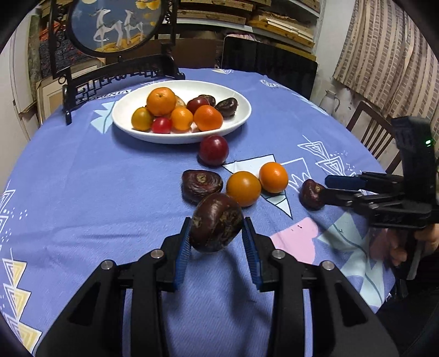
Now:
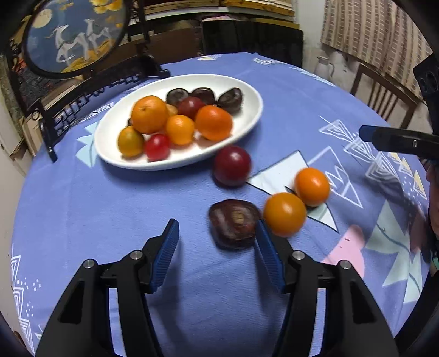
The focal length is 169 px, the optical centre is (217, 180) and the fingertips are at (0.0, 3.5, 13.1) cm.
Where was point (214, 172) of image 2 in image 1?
[199, 152]
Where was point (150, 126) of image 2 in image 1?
[160, 109]
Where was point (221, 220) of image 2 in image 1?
[189, 177]
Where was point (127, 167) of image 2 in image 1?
[135, 136]
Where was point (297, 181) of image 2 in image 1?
[262, 169]
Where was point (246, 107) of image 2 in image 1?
[237, 114]
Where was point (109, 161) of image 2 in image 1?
[122, 128]
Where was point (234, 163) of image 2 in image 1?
[215, 146]
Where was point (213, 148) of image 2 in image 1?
[201, 133]
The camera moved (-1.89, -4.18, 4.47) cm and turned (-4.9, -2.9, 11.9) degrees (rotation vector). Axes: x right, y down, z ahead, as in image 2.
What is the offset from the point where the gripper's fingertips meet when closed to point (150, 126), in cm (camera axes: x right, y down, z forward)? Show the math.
Match in image 1: (160, 109)
Lens distortion: too large to triangulate
Estimated depth ≈ 16.9 cm
Right of the camera ≈ -7.4 cm
Down from the camera ≈ -6.0 cm
Offset = (right, down, depth) − fingertips = (-7.4, -6.0, 16.9) − (0.0, 3.5, 13.1) = (-7.4, -9.5, 3.8) cm
Would the fingertips close on that exact spot? no
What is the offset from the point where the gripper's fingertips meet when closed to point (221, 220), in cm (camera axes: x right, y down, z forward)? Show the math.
Match in image 1: (189, 177)
Lens distortion: small
Corrected for the turn = (189, 177) rotated by (4.9, 2.9, -11.9) degrees = (196, 168)
Parallax in y = 168 − 220 = -52 px
Pixels from centre = 168 − 180 = -12 px
Depth = (focal length × move down − pixels from centre × move ahead) / parallax = (169 × (-4.18) − (-12) × 4.47) / (-52) = (-706.42 − (-53.64)) / (-52) = -652.78 / (-52) = 12.6 cm
Right of the camera = (x − centre x) × depth / focal length = (221 − 217) × 12.6 / 169 = 0.3 cm
Down from the camera = (y − centre y) × depth / focal length = (220 − 180) × 12.6 / 169 = 3.0 cm
Offset = (right, down, depth) − fingertips = (0.3, 3.0, 12.6) − (0.0, 3.5, 13.1) = (0.3, -0.5, -0.5) cm
Would the fingertips close on that exact spot? yes
